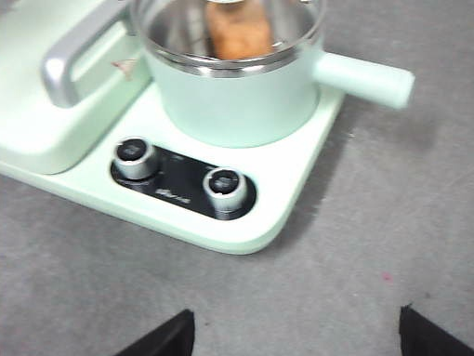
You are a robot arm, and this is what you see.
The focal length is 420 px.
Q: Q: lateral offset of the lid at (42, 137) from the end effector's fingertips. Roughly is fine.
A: Left 21 cm
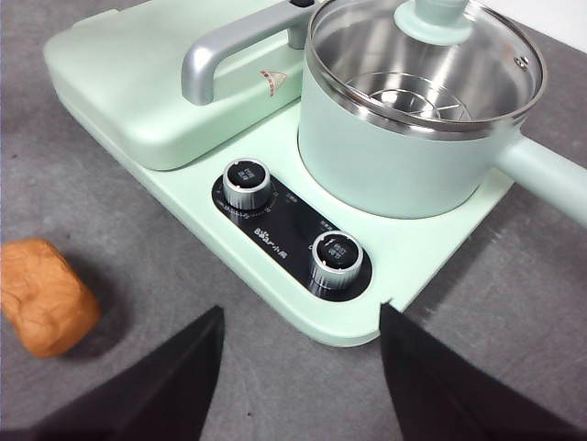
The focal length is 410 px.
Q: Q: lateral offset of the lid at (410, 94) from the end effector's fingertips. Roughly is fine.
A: Right 9 cm
